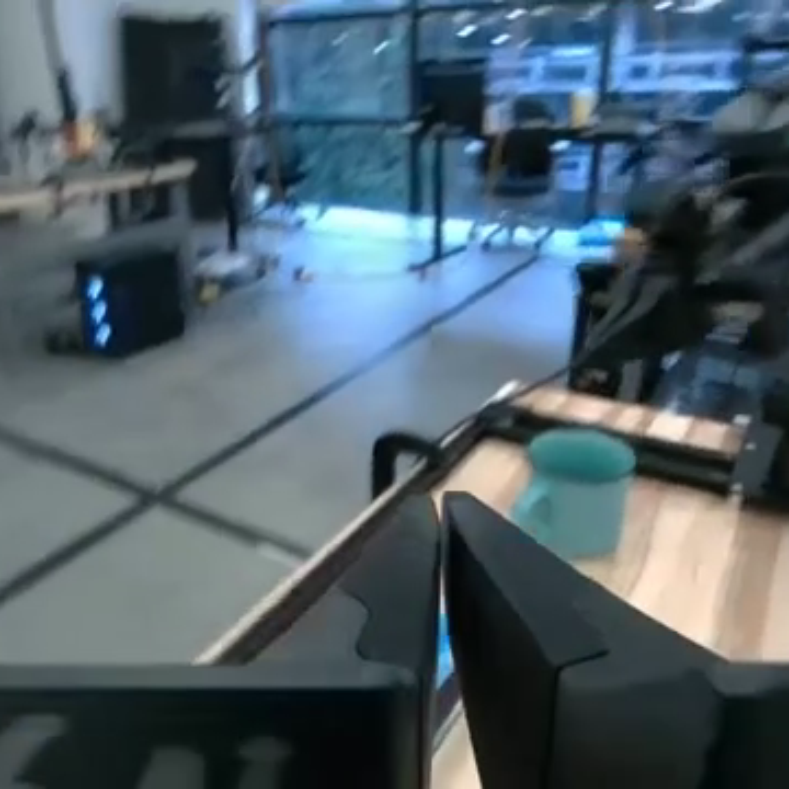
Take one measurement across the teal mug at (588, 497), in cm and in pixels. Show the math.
True size ≈ 9.4 cm
Opposite edges: (527, 482), (623, 506)
Size in pixels = √((623 - 527)² + (506 - 482)²) = 99 px
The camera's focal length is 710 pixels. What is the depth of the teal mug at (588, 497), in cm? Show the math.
Distance = focal length × true size / size in pixels = 710 × 9.4 / 99 = 67.4 cm
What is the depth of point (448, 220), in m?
5.315
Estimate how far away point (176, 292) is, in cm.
371.7
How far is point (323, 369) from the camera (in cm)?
337.8
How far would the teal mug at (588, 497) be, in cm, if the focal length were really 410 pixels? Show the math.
Distance = focal length × true size / size in pixels = 410 × 9.4 / 99 = 38.9 cm
